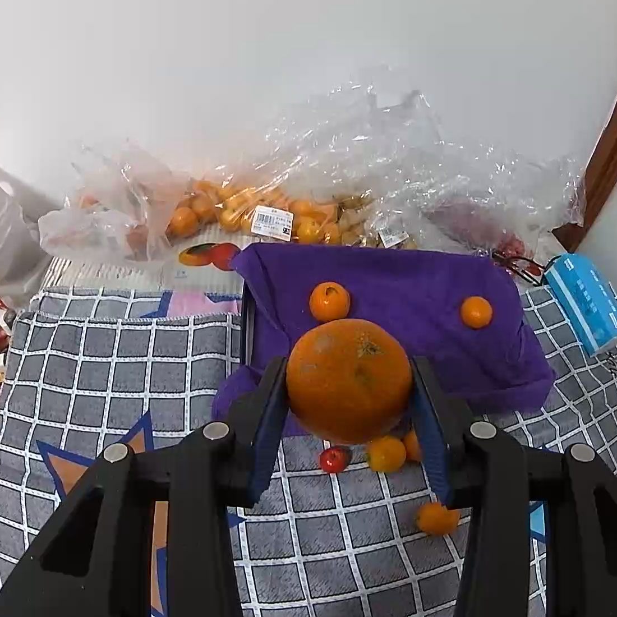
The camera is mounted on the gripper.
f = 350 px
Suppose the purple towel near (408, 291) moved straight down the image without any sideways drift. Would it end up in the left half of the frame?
no

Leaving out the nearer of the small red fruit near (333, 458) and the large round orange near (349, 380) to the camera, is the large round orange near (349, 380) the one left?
no

